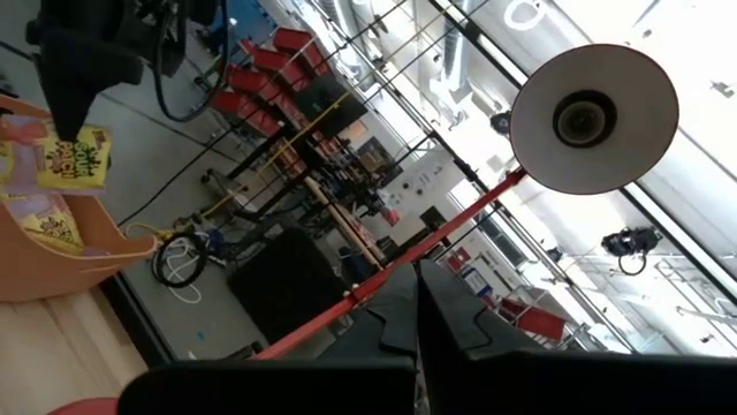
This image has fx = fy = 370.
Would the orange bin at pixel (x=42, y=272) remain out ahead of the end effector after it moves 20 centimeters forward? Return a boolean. False
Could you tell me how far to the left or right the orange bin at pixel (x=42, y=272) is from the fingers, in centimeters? About 28.3 centimeters left.
